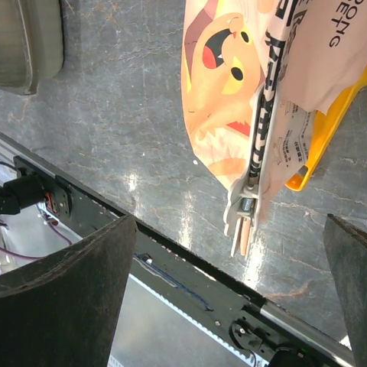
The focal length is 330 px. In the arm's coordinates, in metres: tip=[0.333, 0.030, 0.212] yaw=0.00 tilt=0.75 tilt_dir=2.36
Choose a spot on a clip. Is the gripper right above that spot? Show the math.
Clip: pixel (244, 214)
Going straight down, the gripper lands at: (350, 133)
Gap right in the picture ≈ -0.031 m
Gap up in the picture ≈ -0.032 m
Picture right, in the arm's axes = (cos(yaw), sin(yaw)) = (cos(0.00), sin(0.00)) = (1.000, 0.000)
Picture up, in the arm's axes = (-sin(yaw), cos(yaw)) = (0.000, 1.000)
Move = gap right × picture right + gap up × picture up = -0.031 × (1.000, 0.000) + (-0.032) × (0.000, 1.000) = (-0.031, -0.032) m
New position = tip + move = (0.333, 0.030) + (-0.031, -0.032) = (0.302, -0.002) m
Length of the move = √((-0.031)² + (-0.032)²) = 0.045 m
Lined up (within 0.02 m)? 0.045 ≥ 0.02, so no
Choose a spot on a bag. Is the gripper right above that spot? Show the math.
Bag: pixel (246, 84)
Going straight down, the gripper lands at: (350, 133)
Gap right in the picture ≈ -0.045 m
Gap up in the picture ≈ 0.051 m
Picture right, in the arm's axes = (cos(yaw), sin(yaw)) = (cos(0.00), sin(0.00)) = (1.000, 0.000)
Picture up, in the arm's axes = (-sin(yaw), cos(yaw)) = (0.000, 1.000)
Move = gap right × picture right + gap up × picture up = -0.045 × (1.000, 0.000) + 0.051 × (0.000, 1.000) = (-0.045, 0.051) m
New position = tip + move = (0.333, 0.030) + (-0.045, 0.051) = (0.288, 0.081) m
Length of the move = √((-0.045)² + 0.051²) = 0.068 m
Lined up (within 0.02 m)? 0.068 ≥ 0.02, so no
